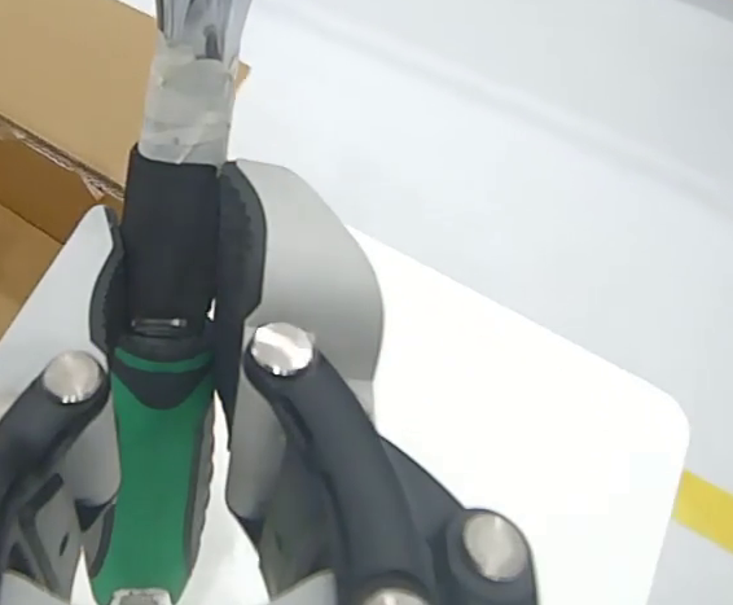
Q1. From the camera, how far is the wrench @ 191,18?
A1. ~8.4 cm

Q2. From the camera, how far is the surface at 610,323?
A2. ~139.6 cm

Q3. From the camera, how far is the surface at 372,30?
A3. ~161.9 cm

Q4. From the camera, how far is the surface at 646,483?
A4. ~58.2 cm

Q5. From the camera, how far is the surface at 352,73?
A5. ~153.6 cm

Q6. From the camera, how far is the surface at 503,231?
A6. ~142.8 cm

